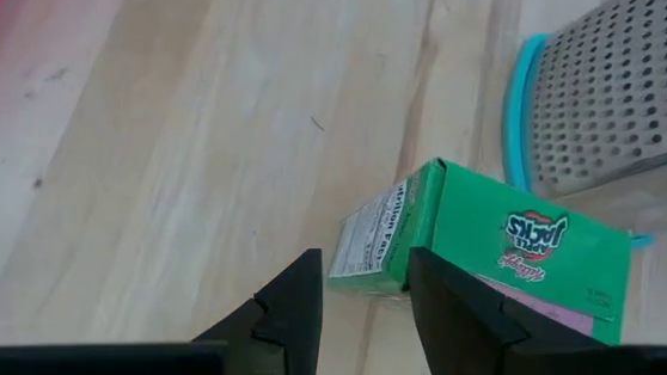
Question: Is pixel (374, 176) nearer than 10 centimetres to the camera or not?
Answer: Nope.

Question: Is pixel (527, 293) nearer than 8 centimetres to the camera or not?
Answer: Nope.

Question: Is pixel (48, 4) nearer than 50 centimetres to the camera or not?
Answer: Yep.

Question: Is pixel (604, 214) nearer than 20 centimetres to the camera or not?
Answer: Nope.

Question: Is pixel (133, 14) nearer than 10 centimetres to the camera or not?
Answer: Nope.

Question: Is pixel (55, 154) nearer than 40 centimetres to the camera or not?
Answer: Yep.

